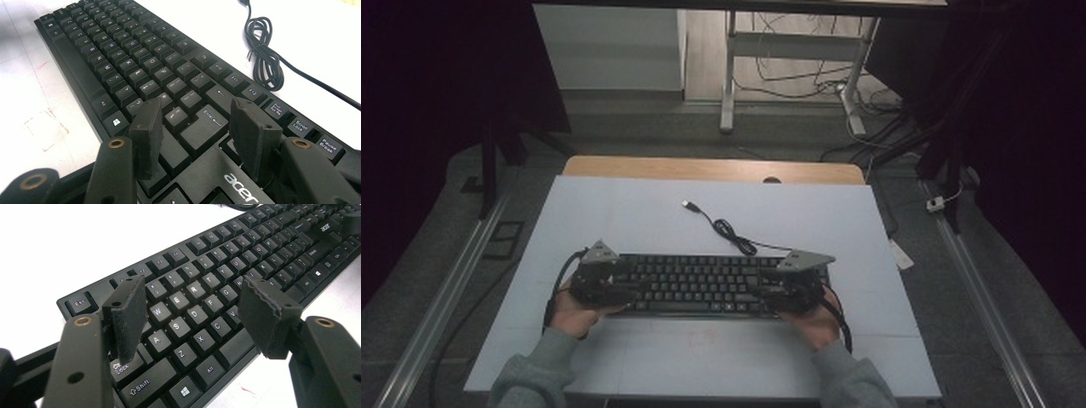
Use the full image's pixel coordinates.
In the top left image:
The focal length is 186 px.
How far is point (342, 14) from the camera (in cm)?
25.1
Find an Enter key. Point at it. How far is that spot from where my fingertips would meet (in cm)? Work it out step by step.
Where the fingertips would meet: pixel (194, 112), depth ≈ 11.2 cm
Enter key: pixel (204, 127), depth ≈ 13.4 cm
Ahead = object depth - fingertip depth = 13.4 - 11.2 = 2.2 cm
Right of the fingertips ≈ 0.9 cm
Down from the fingertips ≈ 1.2 cm
Distance = sqrt(ahead^2 + right^2 + down^2) = sqrt(2.2^2 + 0.9^2 + 1.2^2) = 2.7 cm
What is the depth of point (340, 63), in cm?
19.5
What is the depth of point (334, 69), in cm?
19.1
